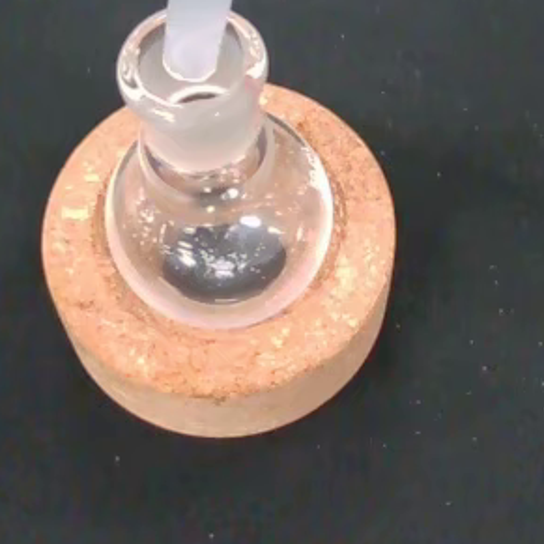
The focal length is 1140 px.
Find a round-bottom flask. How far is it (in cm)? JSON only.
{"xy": [219, 206], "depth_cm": 23.0}
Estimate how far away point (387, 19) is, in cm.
32.0
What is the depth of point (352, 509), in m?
0.250
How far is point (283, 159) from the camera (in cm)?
24.1
